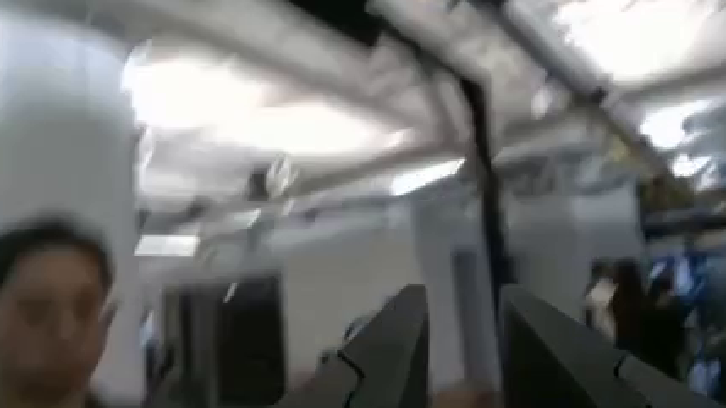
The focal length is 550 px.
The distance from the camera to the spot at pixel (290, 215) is seventeen feet.
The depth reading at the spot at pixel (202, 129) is fifteen feet.
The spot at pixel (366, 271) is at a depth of seventeen feet.
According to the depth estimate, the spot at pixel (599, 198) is seventeen feet from the camera.
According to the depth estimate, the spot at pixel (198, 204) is seventeen feet from the camera.
